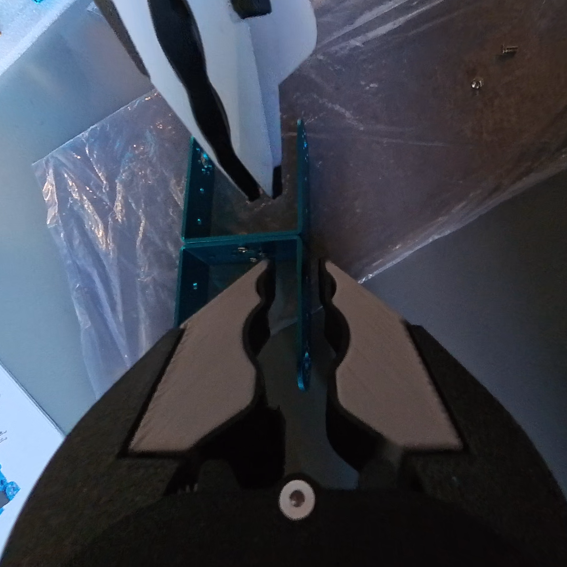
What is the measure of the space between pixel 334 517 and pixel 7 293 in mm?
228

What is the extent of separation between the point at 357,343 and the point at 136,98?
21.6 centimetres

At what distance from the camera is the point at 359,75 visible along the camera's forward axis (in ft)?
0.583

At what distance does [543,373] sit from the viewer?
0.123 m

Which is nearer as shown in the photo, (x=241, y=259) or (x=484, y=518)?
(x=484, y=518)

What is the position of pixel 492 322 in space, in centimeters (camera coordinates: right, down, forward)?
(9.0, 1.7, 13.2)

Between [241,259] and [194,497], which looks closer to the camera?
[194,497]

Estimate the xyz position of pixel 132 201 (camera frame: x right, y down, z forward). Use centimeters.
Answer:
(-8.7, -4.7, 19.3)

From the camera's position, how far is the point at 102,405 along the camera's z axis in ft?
0.239

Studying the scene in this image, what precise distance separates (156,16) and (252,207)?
8.2 cm

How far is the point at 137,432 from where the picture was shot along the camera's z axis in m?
0.066

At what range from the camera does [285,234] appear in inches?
5.41

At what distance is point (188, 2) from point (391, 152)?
0.104m

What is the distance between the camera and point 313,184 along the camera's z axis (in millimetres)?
168

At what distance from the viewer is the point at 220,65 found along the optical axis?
11.4 cm

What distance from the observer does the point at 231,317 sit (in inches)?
3.89

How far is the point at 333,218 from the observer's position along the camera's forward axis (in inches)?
6.34

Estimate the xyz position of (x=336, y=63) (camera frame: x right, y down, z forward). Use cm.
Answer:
(3.1, -12.4, 18.3)

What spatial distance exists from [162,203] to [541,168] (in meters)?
0.193

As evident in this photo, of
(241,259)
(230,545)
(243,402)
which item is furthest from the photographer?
(241,259)

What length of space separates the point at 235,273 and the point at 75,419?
110 mm

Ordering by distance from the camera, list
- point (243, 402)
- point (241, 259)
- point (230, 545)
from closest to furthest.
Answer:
point (230, 545) < point (243, 402) < point (241, 259)
